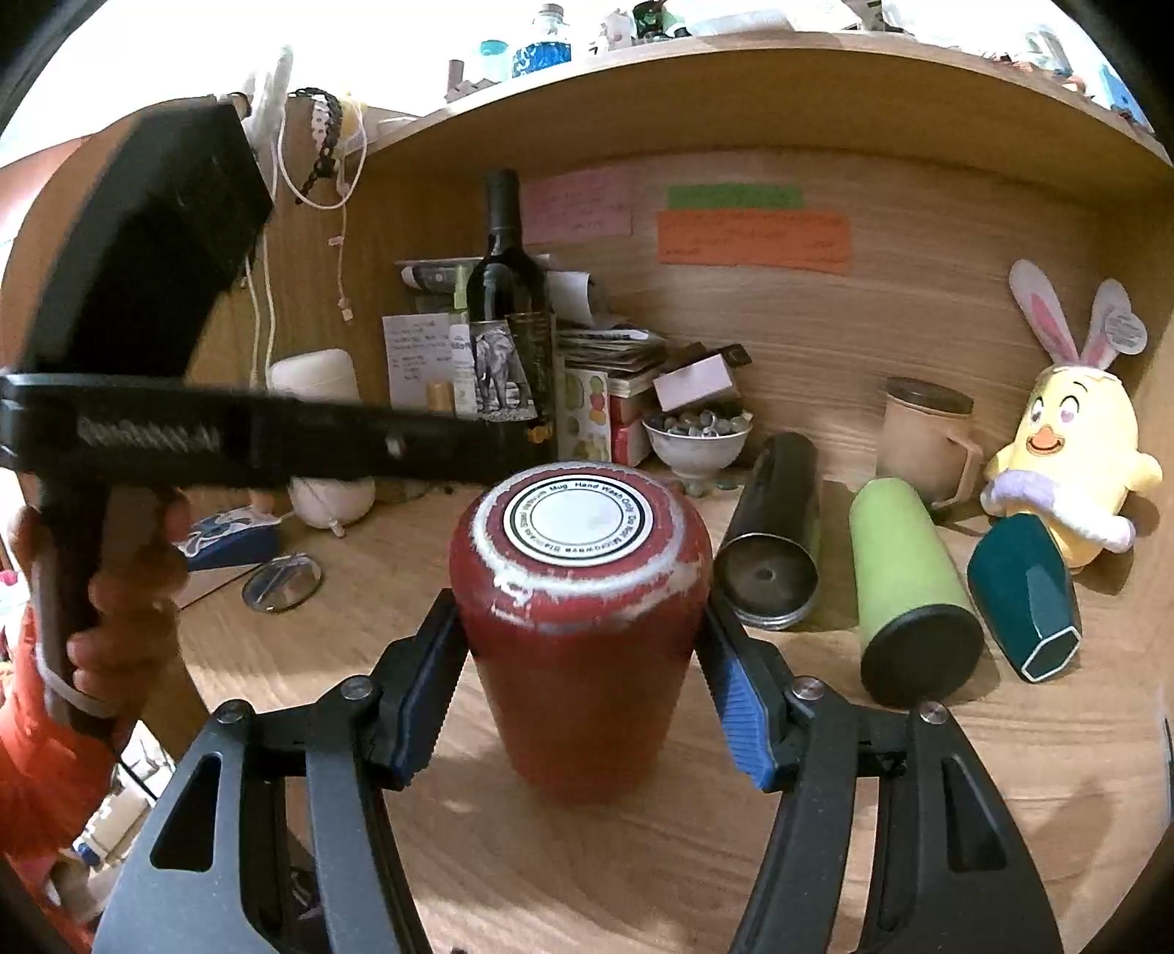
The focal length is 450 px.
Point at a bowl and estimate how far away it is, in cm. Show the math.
Position in the image: (695, 459)
Edges: (652, 449), (738, 456)
Apparent size = sqrt((738 - 652)^2 + (456 - 449)^2) = 86 px
Physical size: about 8.3 cm
Distance = focal length * physical size / apparent size = 450 * 8.3 / 86 = 43.4 cm
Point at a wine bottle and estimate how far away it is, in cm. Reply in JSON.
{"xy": [511, 326], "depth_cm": 34.8}
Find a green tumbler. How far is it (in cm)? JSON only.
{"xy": [919, 624], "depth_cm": 14.9}
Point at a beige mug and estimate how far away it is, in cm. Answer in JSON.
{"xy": [927, 448], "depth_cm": 29.5}
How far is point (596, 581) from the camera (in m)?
0.08
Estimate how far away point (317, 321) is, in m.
0.38
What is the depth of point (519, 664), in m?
0.09
